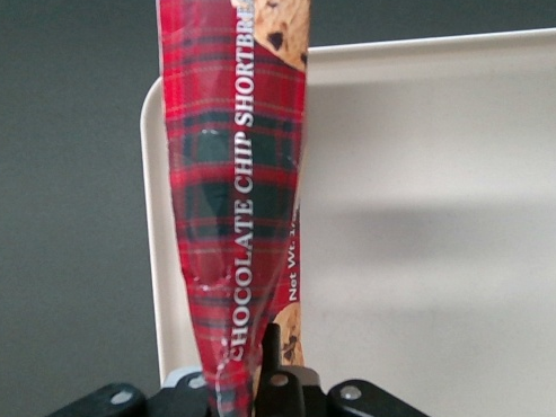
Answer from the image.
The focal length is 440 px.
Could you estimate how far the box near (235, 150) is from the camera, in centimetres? 9.0cm or so.
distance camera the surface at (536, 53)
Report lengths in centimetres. It's 21.9cm away.
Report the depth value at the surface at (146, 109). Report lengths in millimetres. It's roughly 234mm from the lens.
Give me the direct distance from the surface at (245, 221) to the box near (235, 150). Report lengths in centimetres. Just about 1.5cm.
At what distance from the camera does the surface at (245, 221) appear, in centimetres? 9.2cm.
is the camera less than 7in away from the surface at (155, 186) No.
